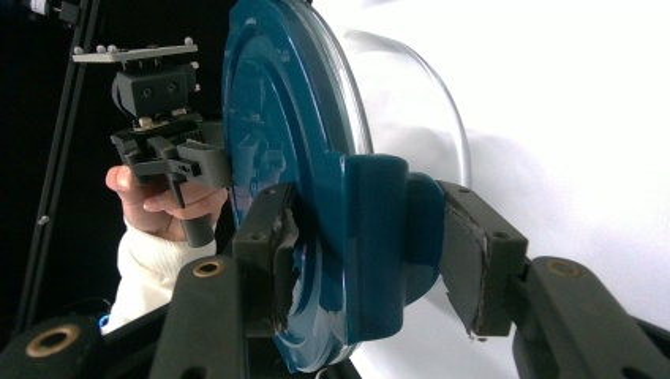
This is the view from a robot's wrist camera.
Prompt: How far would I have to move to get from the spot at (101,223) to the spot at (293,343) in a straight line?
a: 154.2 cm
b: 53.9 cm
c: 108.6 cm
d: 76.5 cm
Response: c

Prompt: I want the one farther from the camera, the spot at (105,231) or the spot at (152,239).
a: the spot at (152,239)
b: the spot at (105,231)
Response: b

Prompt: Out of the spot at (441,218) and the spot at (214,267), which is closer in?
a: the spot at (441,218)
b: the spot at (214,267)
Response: b

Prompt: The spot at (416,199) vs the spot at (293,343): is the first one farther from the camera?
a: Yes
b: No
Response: b

